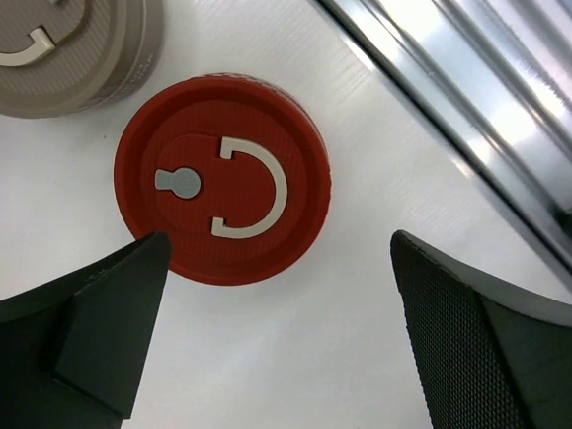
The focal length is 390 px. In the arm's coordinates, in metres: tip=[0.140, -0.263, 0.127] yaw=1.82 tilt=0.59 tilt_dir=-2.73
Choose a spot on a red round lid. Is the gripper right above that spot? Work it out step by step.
Red round lid: at (222, 164)
Spot straight below the gripper: (289, 198)
Gap right in the picture: about -0.033 m
Gap up in the picture: about 0.019 m
Picture right, in the arm's axes = (cos(yaw), sin(yaw)) = (cos(1.82), sin(1.82)) = (-0.247, 0.969)
Picture up, in the arm's axes = (-sin(yaw), cos(yaw)) = (-0.969, -0.247)
Move = gap right * picture right + gap up * picture up = -0.033 * (-0.247, 0.969) + 0.019 * (-0.969, -0.247) = (-0.010, -0.037) m
Goal = tip + move = (0.140, -0.263) + (-0.010, -0.037) = (0.130, -0.300) m
Distance to move = sqrt((-0.010)^2 + (-0.037)^2) = 0.038 m
Lined up (within 0.02 m)? 0.038 >= 0.02, so no
